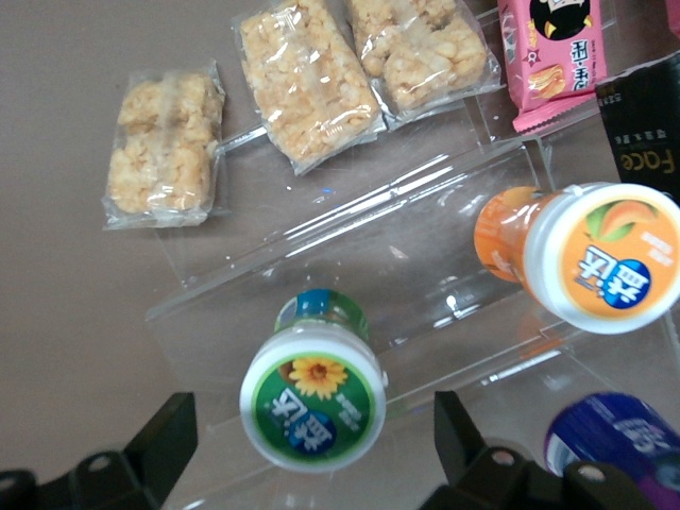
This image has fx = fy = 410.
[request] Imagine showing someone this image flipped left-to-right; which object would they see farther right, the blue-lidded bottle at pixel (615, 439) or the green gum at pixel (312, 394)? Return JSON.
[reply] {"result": "the green gum"}
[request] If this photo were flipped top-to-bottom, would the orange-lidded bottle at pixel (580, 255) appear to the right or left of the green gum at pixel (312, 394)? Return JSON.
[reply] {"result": "right"}
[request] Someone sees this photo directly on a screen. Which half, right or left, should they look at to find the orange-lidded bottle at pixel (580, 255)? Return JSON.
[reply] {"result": "right"}
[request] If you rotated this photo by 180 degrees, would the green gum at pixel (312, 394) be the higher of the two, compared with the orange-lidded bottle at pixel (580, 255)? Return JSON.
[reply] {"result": "yes"}
